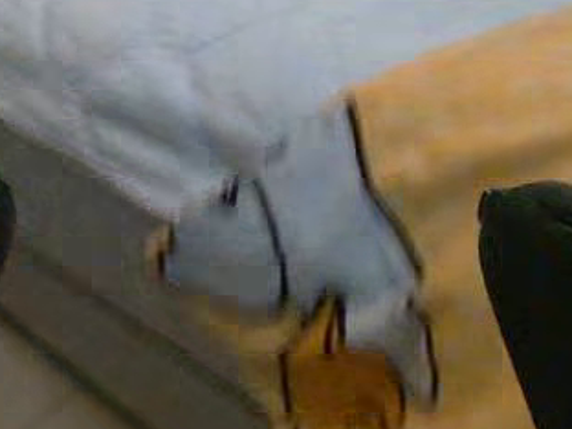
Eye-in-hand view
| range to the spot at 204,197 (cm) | 49.0 |
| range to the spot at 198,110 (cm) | 50.1 |
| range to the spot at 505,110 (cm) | 37.3 |
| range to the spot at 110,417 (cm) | 94.1 |
